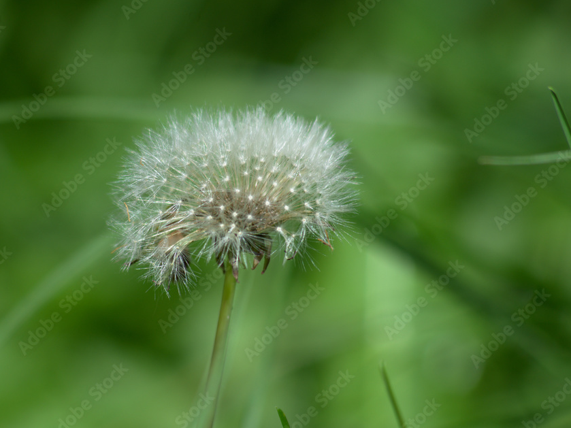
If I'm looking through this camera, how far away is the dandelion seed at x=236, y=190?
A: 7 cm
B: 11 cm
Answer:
B: 11 cm
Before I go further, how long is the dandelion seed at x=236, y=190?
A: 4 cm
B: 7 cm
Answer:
A: 4 cm
